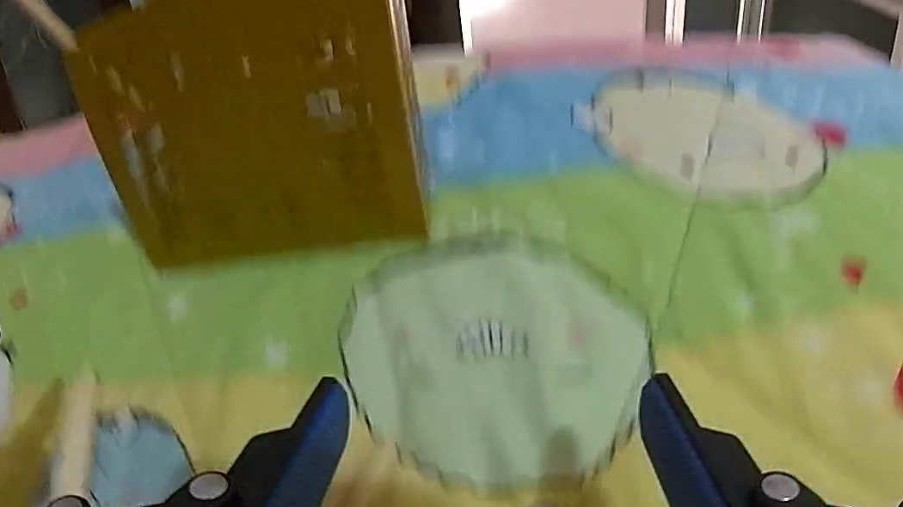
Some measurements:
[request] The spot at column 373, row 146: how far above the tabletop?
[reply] Approx. 4.6 centimetres
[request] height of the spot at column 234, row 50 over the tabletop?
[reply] Approx. 9.9 centimetres
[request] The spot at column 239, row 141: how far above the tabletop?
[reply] Approx. 6.0 centimetres
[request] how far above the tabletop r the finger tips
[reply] Approx. 4.1 centimetres
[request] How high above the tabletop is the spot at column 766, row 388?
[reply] Approx. 0.0 centimetres
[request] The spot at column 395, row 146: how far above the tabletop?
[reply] Approx. 4.5 centimetres
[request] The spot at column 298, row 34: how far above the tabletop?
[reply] Approx. 10.0 centimetres
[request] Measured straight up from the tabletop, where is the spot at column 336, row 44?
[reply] Approx. 9.2 centimetres
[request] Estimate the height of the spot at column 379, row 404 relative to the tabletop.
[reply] Approx. 0.0 centimetres
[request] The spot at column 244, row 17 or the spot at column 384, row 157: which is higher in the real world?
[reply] The spot at column 244, row 17
